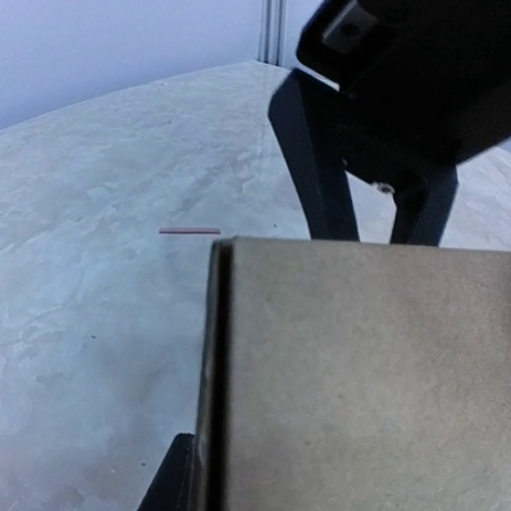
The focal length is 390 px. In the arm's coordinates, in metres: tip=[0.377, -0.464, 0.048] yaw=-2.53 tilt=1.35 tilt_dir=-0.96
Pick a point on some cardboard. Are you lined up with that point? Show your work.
Cardboard: pixel (381, 381)
Where the gripper would land if lowered vertically: (214, 447)
Offset right in the image: about 0.018 m
Offset up in the image: about -0.019 m (measured parallel to the ground, though from here the point appears above the landing spot)
Image right, in the arm's axes = (cos(yaw), sin(yaw)) = (cos(-2.53), sin(-2.53)) = (-0.819, -0.574)
Image up, in the arm's axes = (-sin(yaw), cos(yaw)) = (0.574, -0.819)
Move = offset right * image right + offset up * image up = 0.018 * (-0.819, -0.574) + (-0.019) * (0.574, -0.819) = (-0.026, 0.005) m
New position = tip + move = (0.377, -0.464) + (-0.026, 0.005) = (0.351, -0.459) m
Distance to move = sqrt((-0.026)^2 + 0.005^2) = 0.026 m
Lined up (within 0.02 m)? 0.026 >= 0.02, so no
